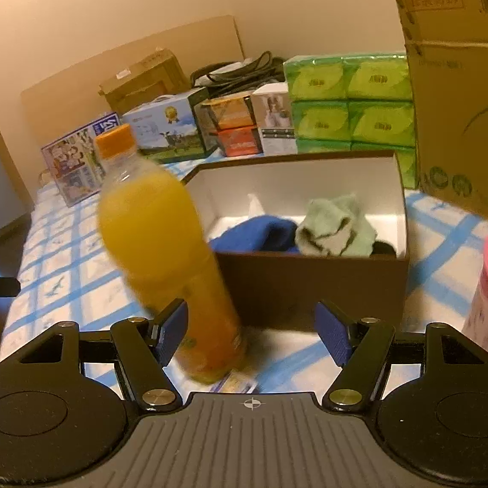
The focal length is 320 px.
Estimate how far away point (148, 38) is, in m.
1.478
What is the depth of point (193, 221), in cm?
25.5
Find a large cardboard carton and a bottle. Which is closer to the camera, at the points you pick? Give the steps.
Large cardboard carton: at (480, 31), depth ≈ 26.4 cm
Bottle: at (149, 225), depth ≈ 22.8 cm
Compare the depths: 22.8 < 26.4
Answer: bottle
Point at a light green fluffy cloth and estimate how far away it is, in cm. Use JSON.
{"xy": [334, 227], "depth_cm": 42.4}
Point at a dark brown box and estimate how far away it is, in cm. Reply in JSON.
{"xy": [274, 291], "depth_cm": 32.0}
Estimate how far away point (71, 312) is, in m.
0.476
